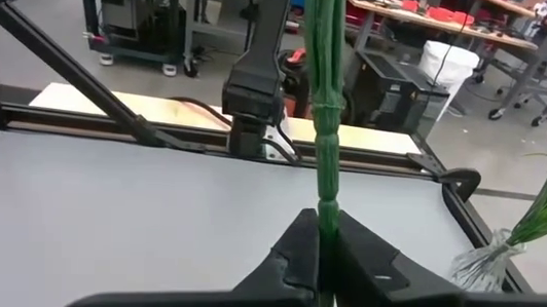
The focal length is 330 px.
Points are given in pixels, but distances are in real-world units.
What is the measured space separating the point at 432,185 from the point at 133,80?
2289mm

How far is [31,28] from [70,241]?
0.833 ft

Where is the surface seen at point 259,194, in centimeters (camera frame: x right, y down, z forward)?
(-1.9, 6.0, 48.7)

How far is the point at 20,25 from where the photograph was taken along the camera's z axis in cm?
40.3

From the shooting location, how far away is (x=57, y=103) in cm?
57.5

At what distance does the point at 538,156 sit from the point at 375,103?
186.4 centimetres

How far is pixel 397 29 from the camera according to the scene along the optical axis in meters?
3.18

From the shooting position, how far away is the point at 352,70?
7.967ft

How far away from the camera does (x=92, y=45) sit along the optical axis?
2.47 m

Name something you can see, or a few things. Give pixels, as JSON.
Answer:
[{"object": "thin green stem", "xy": [323, 200]}, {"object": "clear vase", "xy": [493, 258]}]

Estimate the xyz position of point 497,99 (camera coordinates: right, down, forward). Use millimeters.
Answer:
(2608, -637, 3717)

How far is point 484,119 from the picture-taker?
10.543 feet

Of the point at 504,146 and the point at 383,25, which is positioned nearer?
the point at 504,146

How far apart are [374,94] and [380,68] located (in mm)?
219

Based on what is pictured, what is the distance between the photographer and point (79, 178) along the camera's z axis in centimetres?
44.7

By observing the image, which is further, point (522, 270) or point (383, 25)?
point (383, 25)

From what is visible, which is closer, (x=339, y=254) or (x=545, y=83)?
(x=339, y=254)

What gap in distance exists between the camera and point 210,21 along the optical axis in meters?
2.84
